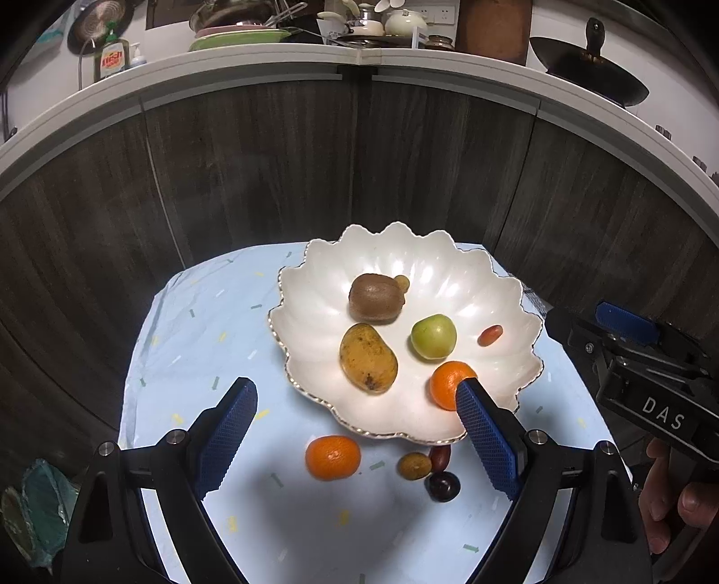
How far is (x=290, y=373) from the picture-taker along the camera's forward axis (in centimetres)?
20.0

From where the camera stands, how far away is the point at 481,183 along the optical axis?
1.375 ft

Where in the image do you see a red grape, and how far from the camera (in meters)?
(490, 335), 0.288 meters

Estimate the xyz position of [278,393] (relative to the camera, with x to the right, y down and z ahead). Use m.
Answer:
(-0.077, 0.088, 0.258)

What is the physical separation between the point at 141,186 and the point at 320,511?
1.569 feet

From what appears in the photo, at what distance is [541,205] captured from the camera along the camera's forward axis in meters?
0.359

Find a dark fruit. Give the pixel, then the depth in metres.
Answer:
(441, 488), 0.184 metres

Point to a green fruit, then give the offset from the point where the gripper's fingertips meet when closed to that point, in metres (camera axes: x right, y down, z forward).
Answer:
(434, 336), offset (0.077, -0.004, 0.131)

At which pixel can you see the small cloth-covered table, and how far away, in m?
[202, 342], 0.288 m

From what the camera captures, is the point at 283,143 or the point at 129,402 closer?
the point at 129,402

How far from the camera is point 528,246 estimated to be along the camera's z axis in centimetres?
41.5

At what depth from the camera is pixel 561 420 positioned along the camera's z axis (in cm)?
23.1

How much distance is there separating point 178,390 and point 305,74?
1.800ft

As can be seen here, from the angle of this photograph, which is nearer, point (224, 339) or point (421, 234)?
point (224, 339)

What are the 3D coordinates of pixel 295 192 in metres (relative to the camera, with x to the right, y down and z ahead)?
(-0.128, -0.238, 0.544)

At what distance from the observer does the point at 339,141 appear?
1.771 feet

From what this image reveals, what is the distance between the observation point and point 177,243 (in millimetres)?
407

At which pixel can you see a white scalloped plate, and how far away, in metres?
(315, 310), 0.311 metres

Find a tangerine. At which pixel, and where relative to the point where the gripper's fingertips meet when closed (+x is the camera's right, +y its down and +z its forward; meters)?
(445, 382), offset (0.080, 0.034, 0.101)

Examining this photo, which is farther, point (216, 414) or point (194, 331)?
point (194, 331)

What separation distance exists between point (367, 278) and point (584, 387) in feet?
1.033

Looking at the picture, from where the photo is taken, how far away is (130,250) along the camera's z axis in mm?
339

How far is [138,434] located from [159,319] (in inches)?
6.26
